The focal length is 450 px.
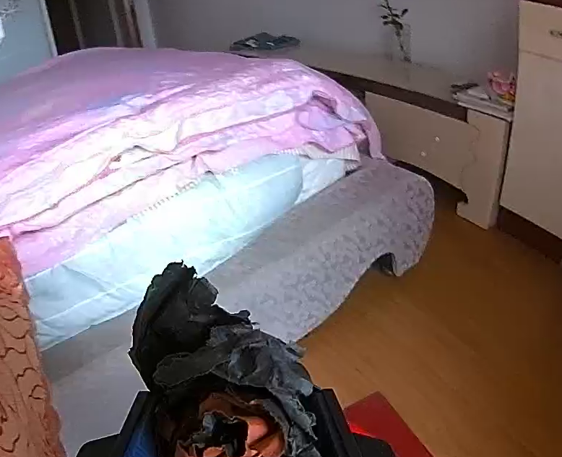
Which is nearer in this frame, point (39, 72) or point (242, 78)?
point (242, 78)

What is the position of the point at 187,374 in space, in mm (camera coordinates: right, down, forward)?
(-19, 30, 88)

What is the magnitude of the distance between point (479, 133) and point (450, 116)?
0.399 feet

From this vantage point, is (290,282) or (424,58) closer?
(290,282)

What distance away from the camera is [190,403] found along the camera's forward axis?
9.0cm

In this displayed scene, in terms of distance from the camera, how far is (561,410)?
2.582 feet

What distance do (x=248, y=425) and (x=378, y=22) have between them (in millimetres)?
2145

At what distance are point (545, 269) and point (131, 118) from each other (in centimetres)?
120.5

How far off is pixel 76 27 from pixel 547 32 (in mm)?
3986

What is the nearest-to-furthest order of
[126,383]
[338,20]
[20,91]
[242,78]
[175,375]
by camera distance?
1. [175,375]
2. [126,383]
3. [242,78]
4. [20,91]
5. [338,20]

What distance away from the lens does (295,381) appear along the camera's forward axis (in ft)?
0.31

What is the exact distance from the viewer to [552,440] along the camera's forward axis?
2.389 ft

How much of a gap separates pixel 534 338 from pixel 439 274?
0.34 meters

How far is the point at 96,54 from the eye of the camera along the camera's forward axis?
1774 millimetres

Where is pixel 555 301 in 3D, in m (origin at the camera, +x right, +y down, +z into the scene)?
(0.786, 0.172, 1.080)

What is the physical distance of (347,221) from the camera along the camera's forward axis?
37.96 inches

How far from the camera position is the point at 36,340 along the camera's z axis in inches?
14.74

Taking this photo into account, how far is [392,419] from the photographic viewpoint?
1.440 ft

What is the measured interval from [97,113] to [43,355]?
467mm

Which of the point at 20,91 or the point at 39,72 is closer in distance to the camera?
the point at 20,91

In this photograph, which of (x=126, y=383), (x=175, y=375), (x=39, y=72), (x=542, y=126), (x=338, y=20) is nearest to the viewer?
(x=175, y=375)

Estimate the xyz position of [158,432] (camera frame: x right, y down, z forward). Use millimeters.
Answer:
(-27, 45, 90)

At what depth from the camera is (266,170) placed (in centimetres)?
90.4
